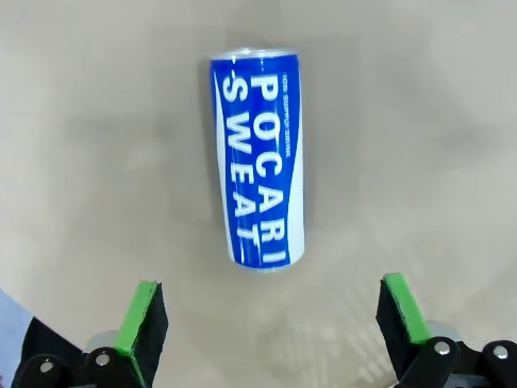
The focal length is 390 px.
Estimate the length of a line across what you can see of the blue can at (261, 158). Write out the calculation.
Actual size: about 4.9 cm
Opposite edges: (218, 161), (303, 156)
Size in pixels = sqrt((303 - 218)^2 + (161 - 156)^2) = 85 px
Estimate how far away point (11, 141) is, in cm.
25.7
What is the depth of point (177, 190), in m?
0.27
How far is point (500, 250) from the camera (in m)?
0.29
